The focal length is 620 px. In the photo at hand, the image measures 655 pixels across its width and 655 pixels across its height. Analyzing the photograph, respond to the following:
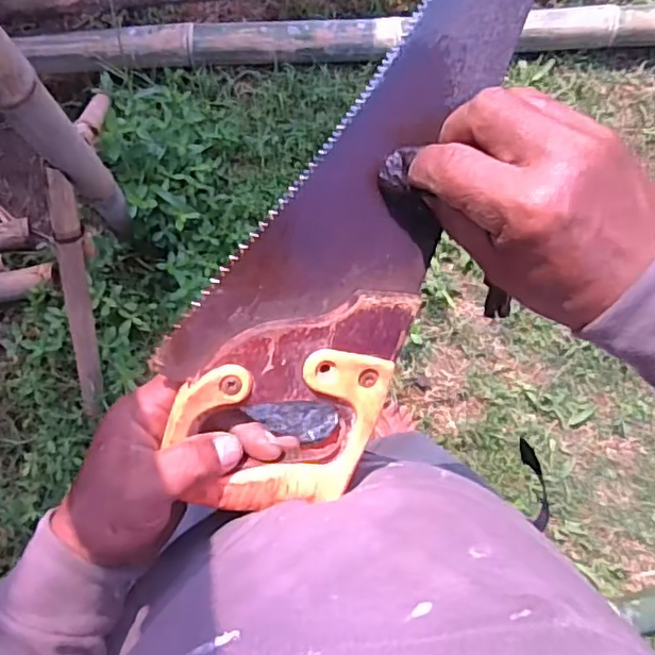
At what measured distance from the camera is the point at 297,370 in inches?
13.29

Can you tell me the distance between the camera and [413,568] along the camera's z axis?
0.289 meters

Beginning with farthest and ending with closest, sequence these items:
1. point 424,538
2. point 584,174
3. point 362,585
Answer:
point 424,538 → point 362,585 → point 584,174

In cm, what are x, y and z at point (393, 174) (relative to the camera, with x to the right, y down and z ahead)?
(3.3, -7.8, 31.5)

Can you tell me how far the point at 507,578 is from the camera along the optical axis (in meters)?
0.296

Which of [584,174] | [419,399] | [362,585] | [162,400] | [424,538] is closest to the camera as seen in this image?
[584,174]

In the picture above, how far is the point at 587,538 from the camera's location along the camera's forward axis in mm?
1322

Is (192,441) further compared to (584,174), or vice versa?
(192,441)

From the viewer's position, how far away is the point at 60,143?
0.752 metres

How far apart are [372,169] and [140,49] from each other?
3.780 ft

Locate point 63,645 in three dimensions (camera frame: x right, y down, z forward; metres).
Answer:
(-0.140, 0.167, 0.325)

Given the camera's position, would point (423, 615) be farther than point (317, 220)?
No

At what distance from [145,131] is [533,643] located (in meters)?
1.124

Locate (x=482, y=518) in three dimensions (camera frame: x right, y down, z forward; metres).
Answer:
(0.082, 0.103, 0.342)

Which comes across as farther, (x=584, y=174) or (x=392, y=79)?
(x=392, y=79)

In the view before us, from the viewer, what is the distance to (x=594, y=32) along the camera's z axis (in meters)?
1.358

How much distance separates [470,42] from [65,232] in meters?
0.757

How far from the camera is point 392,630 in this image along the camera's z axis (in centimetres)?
25.7

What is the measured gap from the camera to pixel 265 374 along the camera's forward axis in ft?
1.099

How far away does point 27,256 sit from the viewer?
1.359 m

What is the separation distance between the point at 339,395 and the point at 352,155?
0.424 feet

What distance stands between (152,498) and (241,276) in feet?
0.404

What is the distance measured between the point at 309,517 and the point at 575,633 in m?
0.140
